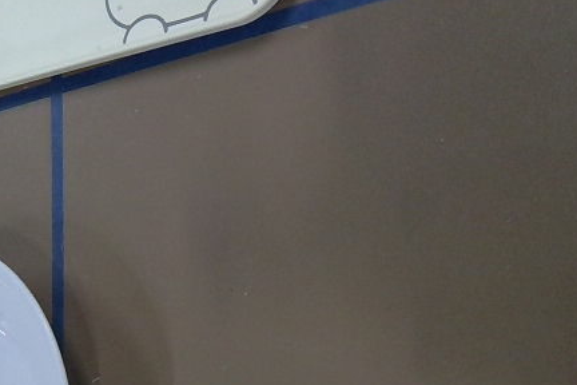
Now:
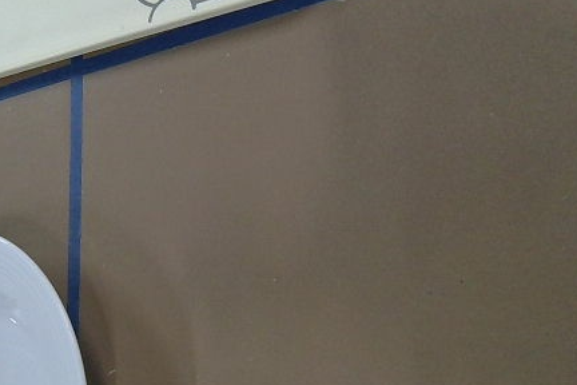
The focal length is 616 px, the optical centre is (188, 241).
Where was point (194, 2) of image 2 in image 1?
[165, 25]
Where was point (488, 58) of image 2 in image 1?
[439, 85]
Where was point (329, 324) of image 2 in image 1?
[296, 335]
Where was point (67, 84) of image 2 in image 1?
[47, 102]
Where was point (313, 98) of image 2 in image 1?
[278, 120]
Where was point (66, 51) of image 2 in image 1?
[44, 71]
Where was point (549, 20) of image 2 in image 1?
[494, 50]
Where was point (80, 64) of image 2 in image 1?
[60, 83]
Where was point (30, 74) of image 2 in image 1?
[11, 90]
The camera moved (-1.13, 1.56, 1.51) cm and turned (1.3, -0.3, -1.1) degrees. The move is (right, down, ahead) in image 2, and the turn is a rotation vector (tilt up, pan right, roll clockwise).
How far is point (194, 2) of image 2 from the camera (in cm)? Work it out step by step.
Match in image 1: (165, 25)
Lens distortion: small
With the camera's turn undone = (165, 25) rotated by (-1.3, 0.3, 1.1) degrees = (172, 40)
Disparity in y = 40 - 2 = 38 px
Pixels from centre = 40 - 241 = -201 px
Depth = (focal length * move down - pixels from centre * move ahead) / disparity = (616 * 1.56 - (-201) * 1.51) / 38 = (960.96 - (-303.51)) / 38 = 1264.47 / 38 = 33.3 cm
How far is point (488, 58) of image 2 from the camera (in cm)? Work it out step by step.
Match in image 1: (439, 85)
Lens distortion: small
With the camera's turn undone = (439, 85) rotated by (-1.3, 0.3, 1.1) degrees = (444, 104)
Disparity in y = 104 - 58 = 46 px
Pixels from centre = 104 - 241 = -137 px
Depth = (focal length * move down - pixels from centre * move ahead) / disparity = (616 * 1.56 - (-137) * 1.51) / 46 = (960.96 - (-206.87)) / 46 = 1167.83 / 46 = 25.4 cm
